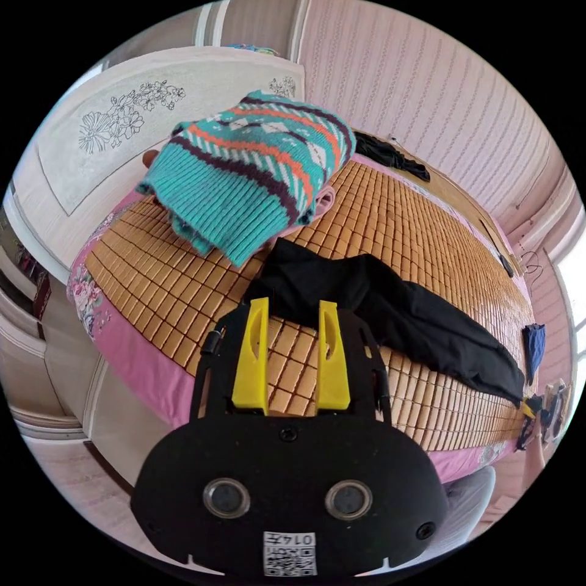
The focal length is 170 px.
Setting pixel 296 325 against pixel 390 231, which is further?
pixel 390 231

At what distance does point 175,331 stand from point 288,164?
299 millimetres

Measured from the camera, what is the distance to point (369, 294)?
11.22 inches

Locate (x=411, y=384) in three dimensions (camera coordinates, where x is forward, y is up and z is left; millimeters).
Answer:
(243, -152, -208)

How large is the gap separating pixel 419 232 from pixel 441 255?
0.336ft

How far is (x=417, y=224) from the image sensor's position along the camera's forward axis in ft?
1.480

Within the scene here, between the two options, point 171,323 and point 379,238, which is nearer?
point 171,323

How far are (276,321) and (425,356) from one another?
0.273 m

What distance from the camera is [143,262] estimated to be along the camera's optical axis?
10.79 inches

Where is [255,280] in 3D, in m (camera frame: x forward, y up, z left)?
(0.282, 0.031, 0.065)

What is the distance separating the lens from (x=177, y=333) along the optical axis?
9.17 inches

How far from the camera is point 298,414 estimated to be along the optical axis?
0.212 m

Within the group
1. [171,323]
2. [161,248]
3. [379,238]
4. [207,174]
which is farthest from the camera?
[379,238]

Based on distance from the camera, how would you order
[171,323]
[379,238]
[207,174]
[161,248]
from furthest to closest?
[379,238] > [161,248] > [171,323] > [207,174]

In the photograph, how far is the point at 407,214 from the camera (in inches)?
18.24

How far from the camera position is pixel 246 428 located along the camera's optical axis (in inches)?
1.83

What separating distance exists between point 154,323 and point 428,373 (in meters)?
0.507

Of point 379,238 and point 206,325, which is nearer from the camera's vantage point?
point 206,325

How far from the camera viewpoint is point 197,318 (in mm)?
247

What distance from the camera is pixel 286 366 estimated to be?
0.775 ft

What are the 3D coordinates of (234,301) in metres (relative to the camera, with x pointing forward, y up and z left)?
(0.268, -0.003, 0.097)

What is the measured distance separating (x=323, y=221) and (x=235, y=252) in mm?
253

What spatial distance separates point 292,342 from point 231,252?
15.3 centimetres
